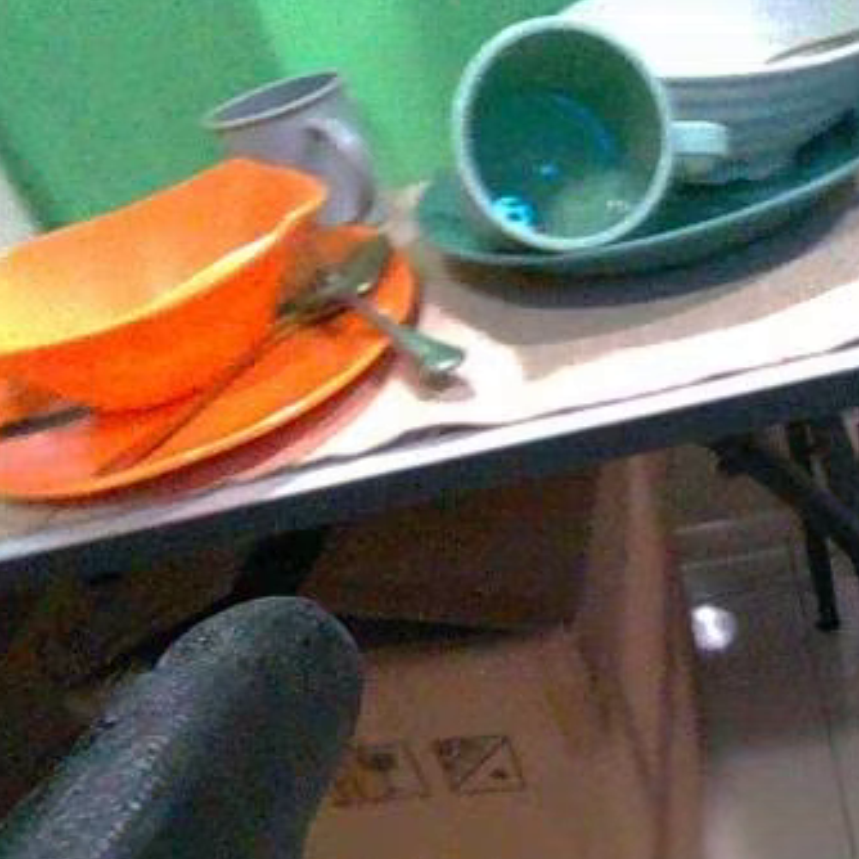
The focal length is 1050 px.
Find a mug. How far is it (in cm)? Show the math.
Position in the image: (569, 140)
Edge pixels: (493, 236), (640, 60)
Span in pixels = sqrt((640 - 493)^2 + (236 - 60)^2) = 229 px
Physical span ≈ 8.6 cm
Distance from the camera = focal length * physical span / span in pixels = 1050 * 8.6 / 229 = 39.4 cm
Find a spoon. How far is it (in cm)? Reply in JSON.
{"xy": [849, 37], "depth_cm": 43.1}
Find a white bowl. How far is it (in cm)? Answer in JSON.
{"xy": [705, 29], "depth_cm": 51.4}
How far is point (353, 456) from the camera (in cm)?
38.0
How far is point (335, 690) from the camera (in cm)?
9.5
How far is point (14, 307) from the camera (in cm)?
48.4
